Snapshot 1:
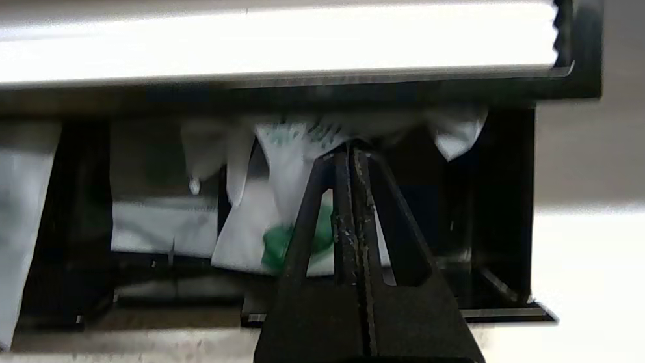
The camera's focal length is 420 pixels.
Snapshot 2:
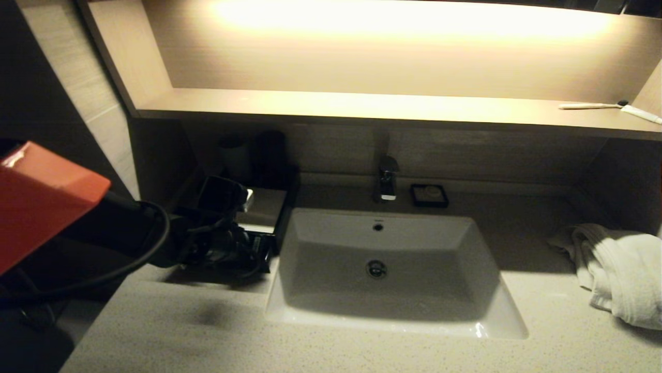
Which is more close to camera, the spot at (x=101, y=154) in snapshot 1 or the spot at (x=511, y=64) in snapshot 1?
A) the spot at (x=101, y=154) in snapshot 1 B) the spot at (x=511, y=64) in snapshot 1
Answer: B)
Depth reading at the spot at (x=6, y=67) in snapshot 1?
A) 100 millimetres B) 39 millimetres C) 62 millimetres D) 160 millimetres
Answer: A)
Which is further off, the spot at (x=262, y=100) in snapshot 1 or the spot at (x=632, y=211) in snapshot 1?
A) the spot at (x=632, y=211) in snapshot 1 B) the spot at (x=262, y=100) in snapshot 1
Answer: A)
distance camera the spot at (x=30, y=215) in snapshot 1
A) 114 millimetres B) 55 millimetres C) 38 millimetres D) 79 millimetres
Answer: A)
